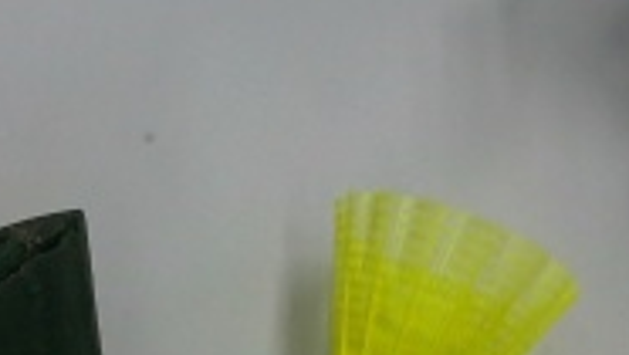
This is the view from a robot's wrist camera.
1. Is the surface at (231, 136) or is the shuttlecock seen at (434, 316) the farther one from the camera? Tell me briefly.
The surface at (231, 136), it's more distant.
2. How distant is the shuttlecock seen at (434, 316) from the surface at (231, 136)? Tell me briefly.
Roughly 106 mm.
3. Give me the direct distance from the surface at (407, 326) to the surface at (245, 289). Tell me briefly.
63 mm
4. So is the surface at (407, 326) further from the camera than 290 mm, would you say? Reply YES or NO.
NO
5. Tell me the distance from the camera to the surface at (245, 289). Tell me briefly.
About 210 mm from the camera.
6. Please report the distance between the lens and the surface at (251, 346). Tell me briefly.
It's 200 mm away.
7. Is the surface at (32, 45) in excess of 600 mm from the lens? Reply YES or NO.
NO
